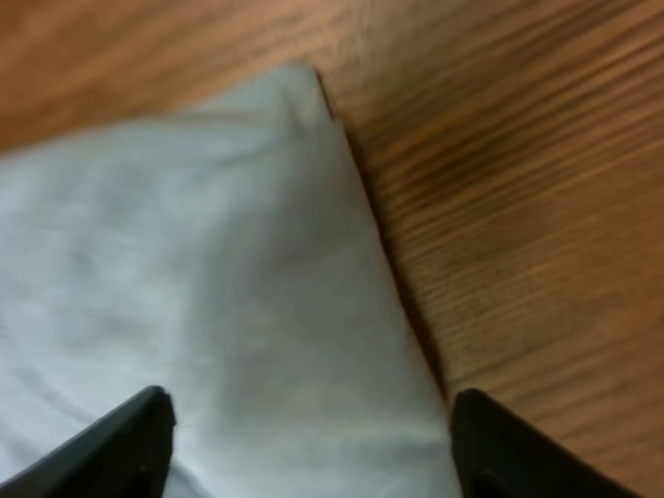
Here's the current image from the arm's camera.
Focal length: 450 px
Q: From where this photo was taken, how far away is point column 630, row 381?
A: 15.5 centimeters
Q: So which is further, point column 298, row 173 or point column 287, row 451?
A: point column 287, row 451
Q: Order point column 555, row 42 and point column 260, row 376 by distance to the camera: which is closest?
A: point column 555, row 42
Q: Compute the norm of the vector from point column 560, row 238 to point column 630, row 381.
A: 5.8 centimeters
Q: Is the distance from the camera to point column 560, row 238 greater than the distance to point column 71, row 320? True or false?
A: false
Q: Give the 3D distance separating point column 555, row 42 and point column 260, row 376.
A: 13.9 centimeters
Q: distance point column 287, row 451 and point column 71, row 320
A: 9.5 centimeters
